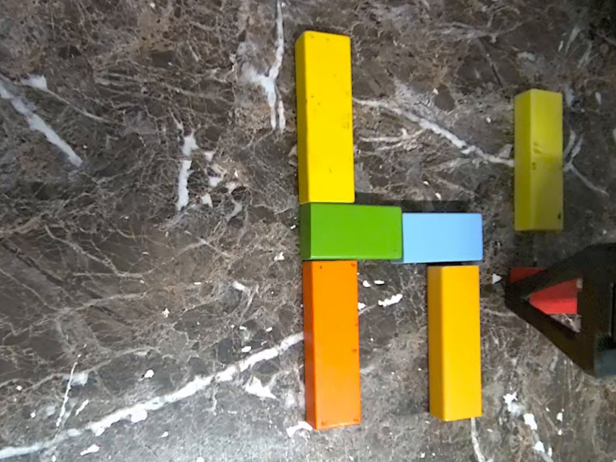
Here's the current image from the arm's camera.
Q1. For a two-finger grasp, how wide is the green block at pixel x=345, y=232 (m)? Number only.
A1. 0.030

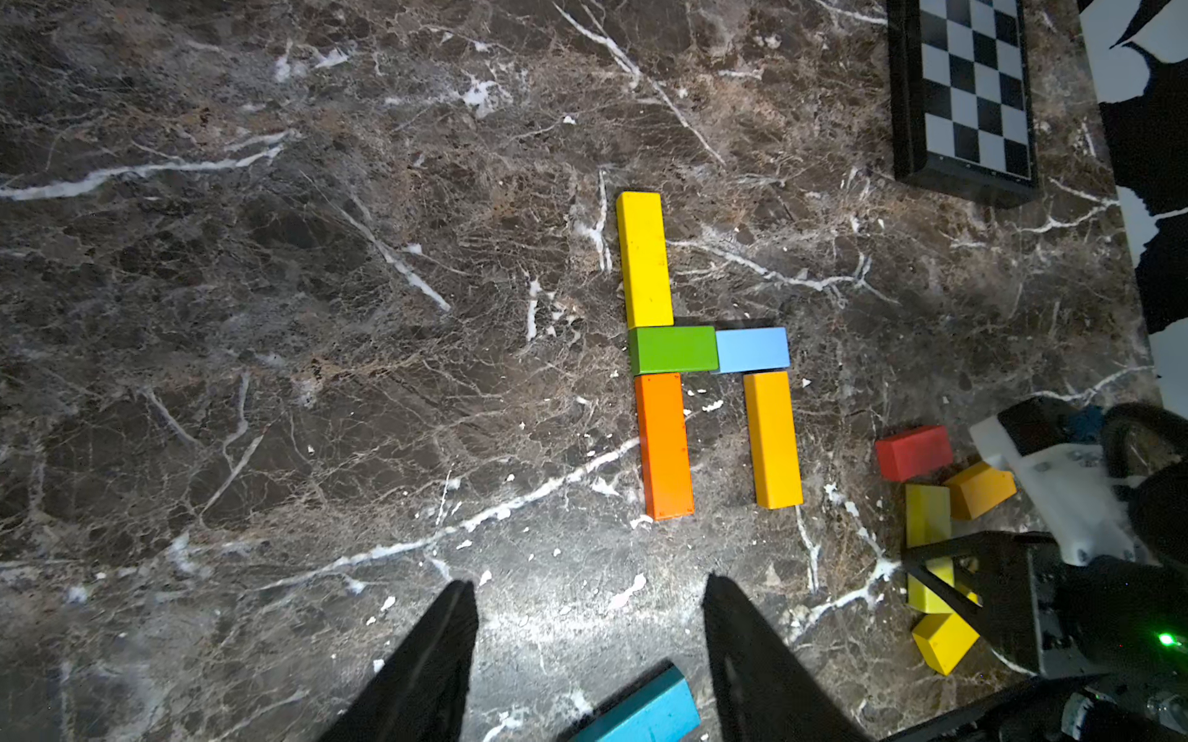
Q2. For a two-finger grasp, how wide is the long yellow block at pixel x=641, y=217 (m)? Number only.
A2. 0.032

